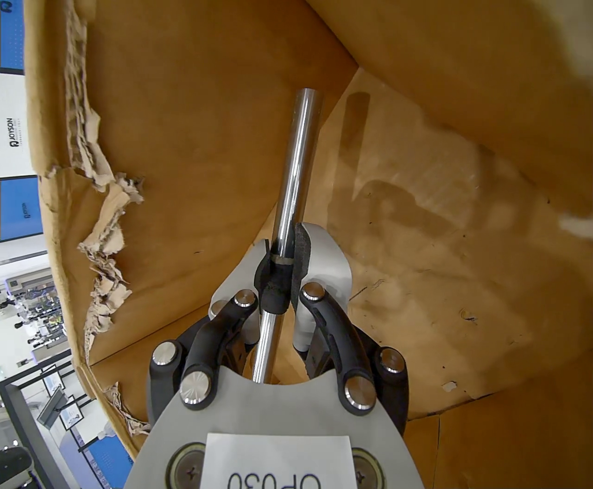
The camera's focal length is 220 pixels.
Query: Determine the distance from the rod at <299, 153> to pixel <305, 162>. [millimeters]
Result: I'd say 16 millimeters.
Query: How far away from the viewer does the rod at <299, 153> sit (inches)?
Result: Its depth is about 13.7 inches.
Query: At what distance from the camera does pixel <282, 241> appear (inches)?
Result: Looks like 14.8 inches.
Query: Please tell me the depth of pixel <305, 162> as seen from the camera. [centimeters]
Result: 35.2 centimeters or so.
